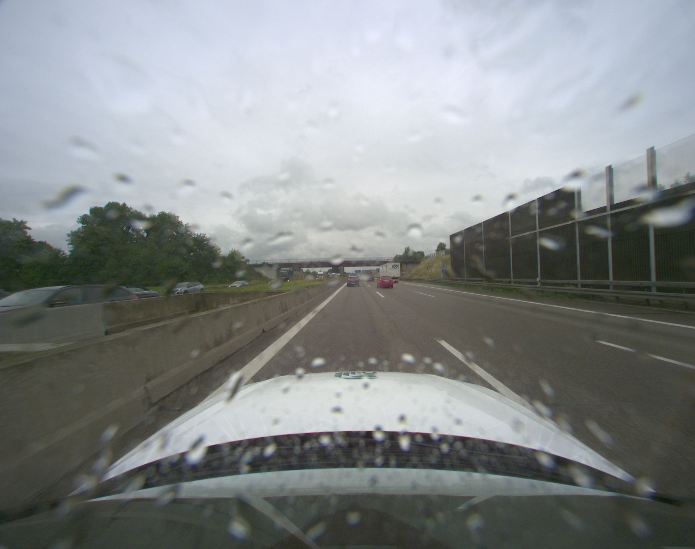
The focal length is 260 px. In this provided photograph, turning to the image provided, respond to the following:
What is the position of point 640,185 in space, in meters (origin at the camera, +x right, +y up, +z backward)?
(14.54, 4.38, -13.14)

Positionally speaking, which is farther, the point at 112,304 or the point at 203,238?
the point at 203,238

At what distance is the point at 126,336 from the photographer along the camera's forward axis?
283 centimetres

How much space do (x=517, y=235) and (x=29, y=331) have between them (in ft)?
87.8

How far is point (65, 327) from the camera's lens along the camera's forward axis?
18.8ft

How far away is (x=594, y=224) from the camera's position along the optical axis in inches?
601

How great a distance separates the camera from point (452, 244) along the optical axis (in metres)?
37.4

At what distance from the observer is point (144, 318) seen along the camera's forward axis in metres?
7.83

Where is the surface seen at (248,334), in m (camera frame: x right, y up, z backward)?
(-2.24, -1.32, -5.63)

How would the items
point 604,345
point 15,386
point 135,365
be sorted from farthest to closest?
point 604,345 > point 135,365 > point 15,386

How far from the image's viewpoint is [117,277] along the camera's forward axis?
68.8 meters

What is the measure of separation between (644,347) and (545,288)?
552 inches

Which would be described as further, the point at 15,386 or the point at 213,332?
the point at 213,332

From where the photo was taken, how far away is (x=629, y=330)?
22.4 feet

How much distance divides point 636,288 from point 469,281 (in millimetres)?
19389

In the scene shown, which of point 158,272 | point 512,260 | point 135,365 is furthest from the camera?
point 158,272

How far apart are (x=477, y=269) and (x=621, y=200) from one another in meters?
16.5

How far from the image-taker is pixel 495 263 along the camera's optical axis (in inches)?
1033

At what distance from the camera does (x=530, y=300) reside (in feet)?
48.8

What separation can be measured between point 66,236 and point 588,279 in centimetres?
10088

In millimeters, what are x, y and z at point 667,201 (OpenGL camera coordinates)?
(14128, 3176, -11657)

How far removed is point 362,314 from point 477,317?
13.7 ft
